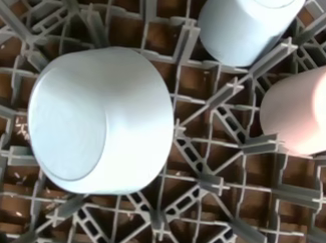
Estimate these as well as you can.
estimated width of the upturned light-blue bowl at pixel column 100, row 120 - 0.110 meters
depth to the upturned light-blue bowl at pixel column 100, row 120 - 0.207 meters
